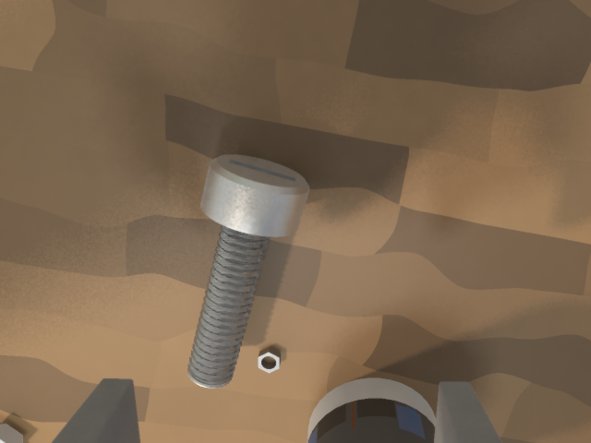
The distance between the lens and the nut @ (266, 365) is 245 mm.
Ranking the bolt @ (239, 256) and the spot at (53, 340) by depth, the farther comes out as the spot at (53, 340).
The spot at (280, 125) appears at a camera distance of 212 mm.
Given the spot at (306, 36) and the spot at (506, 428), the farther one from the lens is the spot at (506, 428).
